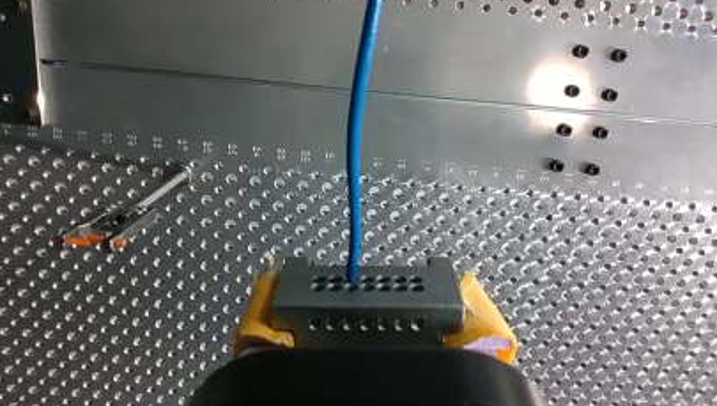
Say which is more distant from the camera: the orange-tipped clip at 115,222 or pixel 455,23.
pixel 455,23
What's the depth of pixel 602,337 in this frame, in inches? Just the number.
19.3
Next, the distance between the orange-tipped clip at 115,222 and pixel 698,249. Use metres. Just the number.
0.466
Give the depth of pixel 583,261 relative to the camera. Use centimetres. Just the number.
46.7
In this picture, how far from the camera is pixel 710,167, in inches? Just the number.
17.5
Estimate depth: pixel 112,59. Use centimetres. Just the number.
41.6
